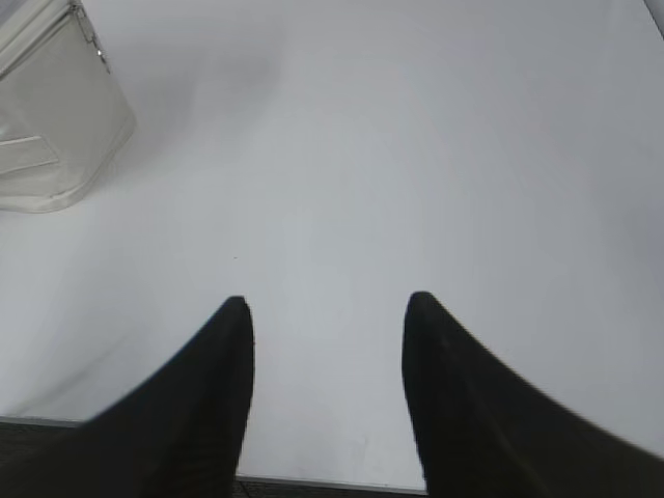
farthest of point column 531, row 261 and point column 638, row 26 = point column 638, row 26
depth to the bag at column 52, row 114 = 39.5 centimetres
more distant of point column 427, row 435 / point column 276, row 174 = point column 276, row 174
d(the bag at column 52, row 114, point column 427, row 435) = 39.8 centimetres
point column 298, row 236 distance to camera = 42.2 centimetres
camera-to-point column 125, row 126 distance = 47.7 centimetres
